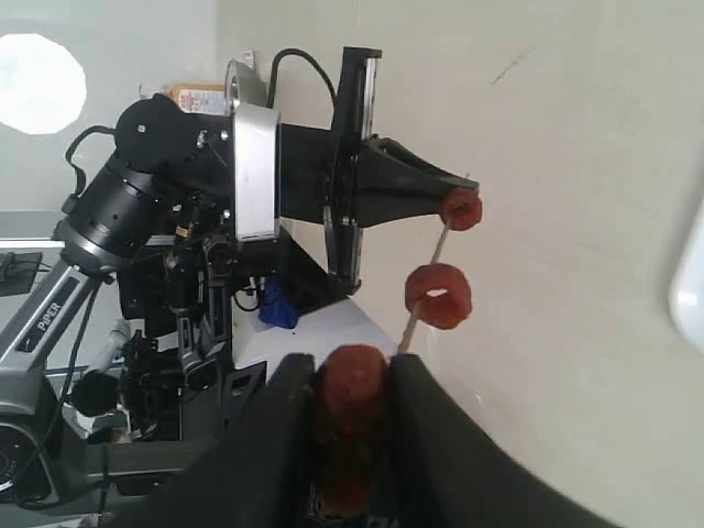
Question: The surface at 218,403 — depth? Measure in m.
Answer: Around 1.373 m.

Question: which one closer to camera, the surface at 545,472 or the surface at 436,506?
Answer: The surface at 436,506.

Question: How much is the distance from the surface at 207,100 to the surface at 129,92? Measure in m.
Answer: Around 0.674 m.

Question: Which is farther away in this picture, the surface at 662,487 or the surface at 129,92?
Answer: The surface at 129,92.

